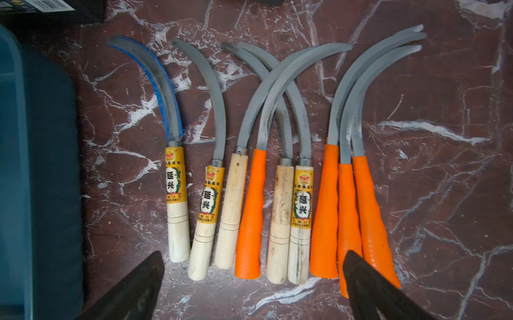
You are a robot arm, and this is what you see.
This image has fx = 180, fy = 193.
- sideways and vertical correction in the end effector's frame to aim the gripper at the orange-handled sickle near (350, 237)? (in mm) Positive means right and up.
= (111, -82)
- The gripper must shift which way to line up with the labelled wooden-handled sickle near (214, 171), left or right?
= left
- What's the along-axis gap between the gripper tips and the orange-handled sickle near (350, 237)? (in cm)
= 8.6
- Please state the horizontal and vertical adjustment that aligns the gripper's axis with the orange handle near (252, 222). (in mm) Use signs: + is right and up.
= (-2, -74)
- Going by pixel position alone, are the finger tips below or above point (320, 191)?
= below
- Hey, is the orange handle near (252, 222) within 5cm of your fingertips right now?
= no
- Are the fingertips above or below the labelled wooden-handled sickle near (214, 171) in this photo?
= below
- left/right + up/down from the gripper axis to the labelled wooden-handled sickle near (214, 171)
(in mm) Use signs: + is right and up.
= (-47, -22)
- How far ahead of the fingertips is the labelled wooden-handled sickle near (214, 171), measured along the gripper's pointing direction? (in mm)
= 122
